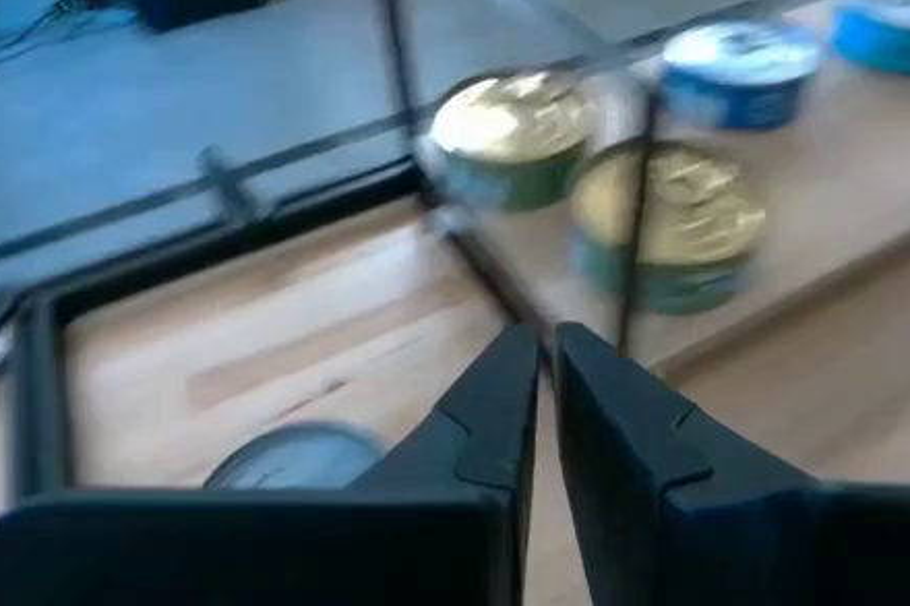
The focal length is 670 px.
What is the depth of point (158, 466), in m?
0.300
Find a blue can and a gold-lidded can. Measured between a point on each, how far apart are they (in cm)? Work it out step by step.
Blue can: at (739, 65), depth ~ 37.5 cm
Gold-lidded can: at (513, 120), depth ~ 34.8 cm
Gap across the image ~ 13.3 cm
Depth gap = 37.5 - 34.8 = 2.7 cm
Straight-line distance = sqrt(gap across the image**2 + depth gap**2) = sqrt(13.3**2 + 2.7**2) = 13.6 cm
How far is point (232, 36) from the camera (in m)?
2.541
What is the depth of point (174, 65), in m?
2.396
